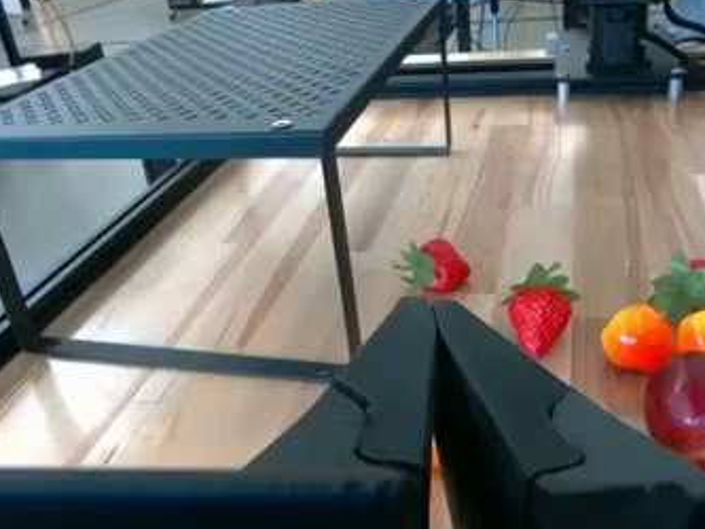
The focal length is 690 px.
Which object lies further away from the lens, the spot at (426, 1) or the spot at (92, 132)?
The spot at (426, 1)

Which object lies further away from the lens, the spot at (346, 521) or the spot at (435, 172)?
The spot at (435, 172)

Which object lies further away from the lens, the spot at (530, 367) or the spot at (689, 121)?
The spot at (689, 121)

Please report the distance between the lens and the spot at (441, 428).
About 3.6 in

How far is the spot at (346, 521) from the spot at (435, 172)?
About 22.9 in

